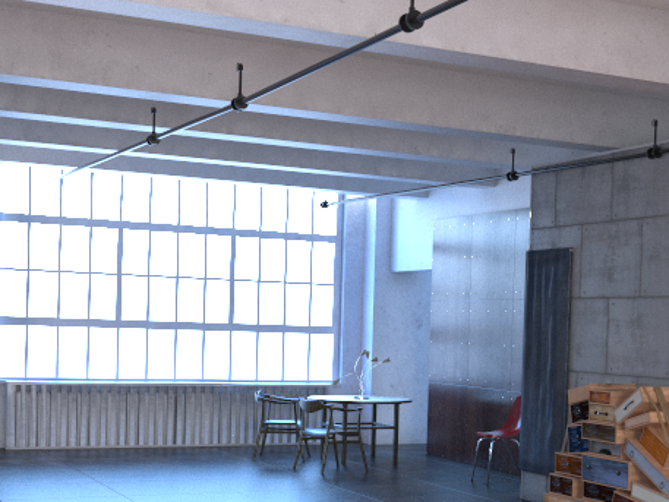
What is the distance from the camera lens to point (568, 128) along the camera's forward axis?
39.3 ft

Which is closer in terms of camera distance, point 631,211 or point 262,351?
point 631,211

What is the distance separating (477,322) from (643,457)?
655cm

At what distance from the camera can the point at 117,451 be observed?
56.0 ft

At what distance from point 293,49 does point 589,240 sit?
3212mm

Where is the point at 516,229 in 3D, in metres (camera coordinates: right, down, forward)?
(2.14, -0.27, 15.37)

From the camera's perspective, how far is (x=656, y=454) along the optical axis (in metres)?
9.58

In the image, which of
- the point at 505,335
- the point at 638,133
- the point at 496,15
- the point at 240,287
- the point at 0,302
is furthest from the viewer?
the point at 240,287

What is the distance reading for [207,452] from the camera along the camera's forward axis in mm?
17052

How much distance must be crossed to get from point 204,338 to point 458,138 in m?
6.16

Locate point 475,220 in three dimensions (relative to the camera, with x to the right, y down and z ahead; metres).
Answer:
(1.76, -0.39, 16.38)

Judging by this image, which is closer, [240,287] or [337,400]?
[337,400]

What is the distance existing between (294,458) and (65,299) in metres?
3.78

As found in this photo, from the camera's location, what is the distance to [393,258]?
61.7 ft

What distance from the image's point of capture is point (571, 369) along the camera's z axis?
12.1 meters

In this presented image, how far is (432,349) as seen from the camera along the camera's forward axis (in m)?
17.3

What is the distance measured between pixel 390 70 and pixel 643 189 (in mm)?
2410

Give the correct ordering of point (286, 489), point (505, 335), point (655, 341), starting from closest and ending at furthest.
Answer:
point (655, 341), point (286, 489), point (505, 335)

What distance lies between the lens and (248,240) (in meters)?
18.7

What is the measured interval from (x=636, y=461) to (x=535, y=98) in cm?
371

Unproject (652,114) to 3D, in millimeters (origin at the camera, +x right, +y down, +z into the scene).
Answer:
(3031, -1323, 12305)

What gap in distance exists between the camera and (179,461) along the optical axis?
15.9 metres

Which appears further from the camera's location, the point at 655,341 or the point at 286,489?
the point at 286,489
